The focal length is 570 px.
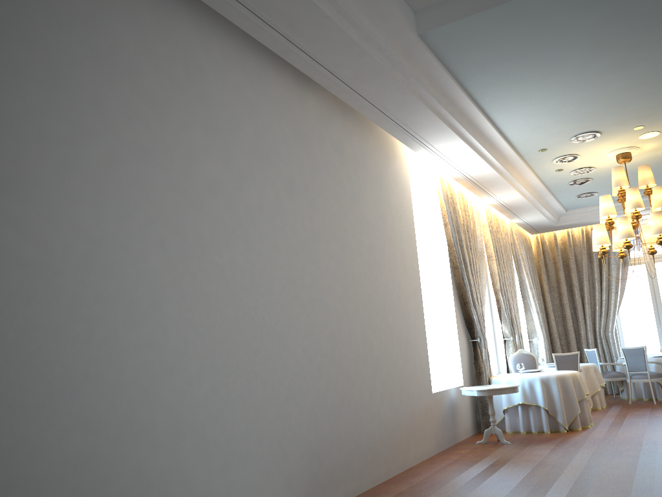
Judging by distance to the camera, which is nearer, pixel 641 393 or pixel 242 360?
pixel 242 360

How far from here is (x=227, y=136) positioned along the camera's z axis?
472cm

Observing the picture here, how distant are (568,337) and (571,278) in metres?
1.45

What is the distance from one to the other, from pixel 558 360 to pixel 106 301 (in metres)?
8.99

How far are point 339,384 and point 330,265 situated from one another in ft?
3.89

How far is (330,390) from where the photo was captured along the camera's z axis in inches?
215

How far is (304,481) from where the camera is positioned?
16.0ft

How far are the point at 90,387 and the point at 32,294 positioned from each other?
63 centimetres

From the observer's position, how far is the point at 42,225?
3148 mm

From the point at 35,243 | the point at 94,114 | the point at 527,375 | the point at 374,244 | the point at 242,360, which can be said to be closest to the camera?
the point at 35,243

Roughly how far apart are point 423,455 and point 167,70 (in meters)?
5.37

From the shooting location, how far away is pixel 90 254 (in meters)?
3.39

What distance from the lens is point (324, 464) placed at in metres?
5.18

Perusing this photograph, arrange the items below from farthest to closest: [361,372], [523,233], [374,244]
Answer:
[523,233], [374,244], [361,372]

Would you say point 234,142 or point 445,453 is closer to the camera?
point 234,142

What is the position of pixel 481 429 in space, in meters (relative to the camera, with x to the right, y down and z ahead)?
(2.44, 2.93, 9.30)

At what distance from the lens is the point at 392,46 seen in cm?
551

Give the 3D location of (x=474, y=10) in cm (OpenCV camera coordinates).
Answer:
(132, -218, 526)

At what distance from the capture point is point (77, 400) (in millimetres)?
3159

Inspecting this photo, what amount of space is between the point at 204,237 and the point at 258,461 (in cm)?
176

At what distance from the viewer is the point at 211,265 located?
14.1 feet

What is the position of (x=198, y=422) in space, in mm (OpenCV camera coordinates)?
(-907, 1190, 3915)
